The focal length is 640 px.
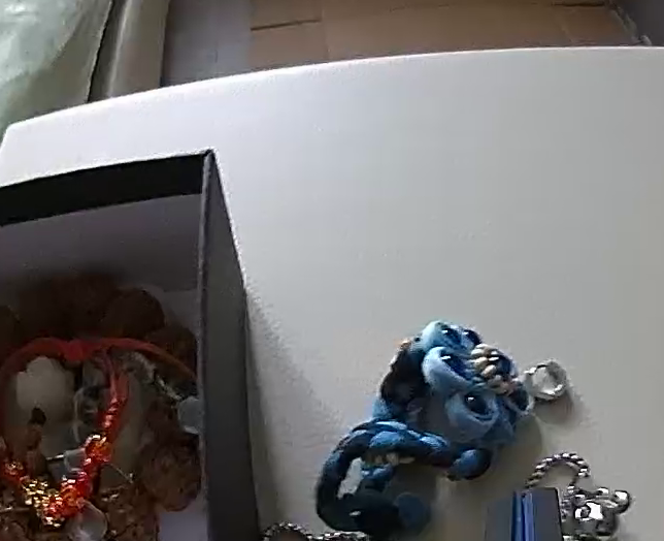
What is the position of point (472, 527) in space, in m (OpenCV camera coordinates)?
(0.036, 0.070, 0.160)

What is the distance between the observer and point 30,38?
1.177 feet

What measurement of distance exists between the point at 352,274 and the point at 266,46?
92.4 cm

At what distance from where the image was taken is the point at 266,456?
0.578 ft

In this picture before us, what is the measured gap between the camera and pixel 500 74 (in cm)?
26.9

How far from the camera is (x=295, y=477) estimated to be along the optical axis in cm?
17.2

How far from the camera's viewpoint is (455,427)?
0.522 feet

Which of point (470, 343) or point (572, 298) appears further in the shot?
point (572, 298)

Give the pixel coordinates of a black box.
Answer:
[230,369]

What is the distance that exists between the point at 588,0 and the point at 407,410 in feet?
3.910

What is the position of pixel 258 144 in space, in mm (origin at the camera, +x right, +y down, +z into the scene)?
(-31, -50, 250)

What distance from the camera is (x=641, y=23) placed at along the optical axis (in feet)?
3.270

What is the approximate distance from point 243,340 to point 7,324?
0.078 m

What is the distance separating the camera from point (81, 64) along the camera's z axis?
0.454m

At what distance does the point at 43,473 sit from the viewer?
0.509 ft

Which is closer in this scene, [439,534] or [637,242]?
[439,534]

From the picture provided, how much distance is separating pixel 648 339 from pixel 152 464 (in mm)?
157

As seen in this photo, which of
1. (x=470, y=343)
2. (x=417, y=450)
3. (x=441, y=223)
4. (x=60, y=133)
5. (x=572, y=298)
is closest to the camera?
(x=417, y=450)

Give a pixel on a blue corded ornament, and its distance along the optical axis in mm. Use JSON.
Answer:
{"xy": [436, 405], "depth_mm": 169}
